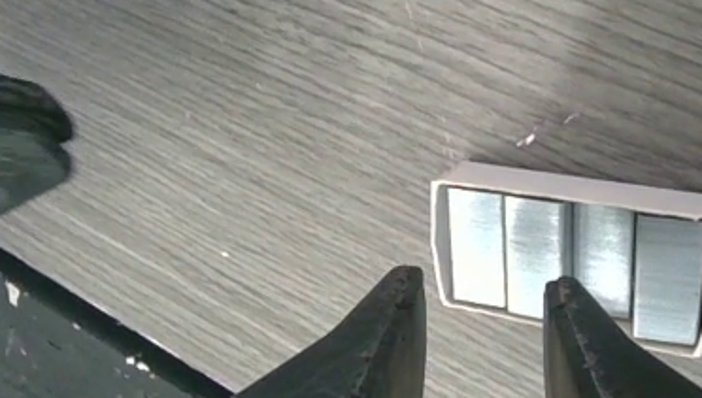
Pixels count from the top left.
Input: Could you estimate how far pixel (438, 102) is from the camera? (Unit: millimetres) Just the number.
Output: 174
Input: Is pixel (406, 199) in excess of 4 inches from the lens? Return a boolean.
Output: true
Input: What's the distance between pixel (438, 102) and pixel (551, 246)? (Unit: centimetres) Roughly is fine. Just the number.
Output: 4
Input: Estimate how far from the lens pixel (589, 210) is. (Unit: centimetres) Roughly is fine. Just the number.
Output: 15
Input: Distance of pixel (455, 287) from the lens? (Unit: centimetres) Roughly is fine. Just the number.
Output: 17
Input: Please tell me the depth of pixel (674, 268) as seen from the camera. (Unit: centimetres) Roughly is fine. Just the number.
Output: 14
